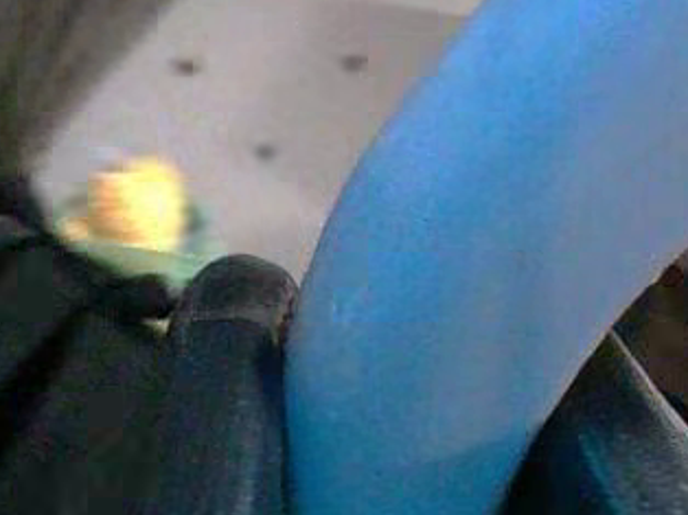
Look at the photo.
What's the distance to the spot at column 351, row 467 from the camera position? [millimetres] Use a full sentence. The depth of the spot at column 351, row 467 is 67 mm.
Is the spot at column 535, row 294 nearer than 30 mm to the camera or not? nope
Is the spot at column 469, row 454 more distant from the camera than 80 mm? nope
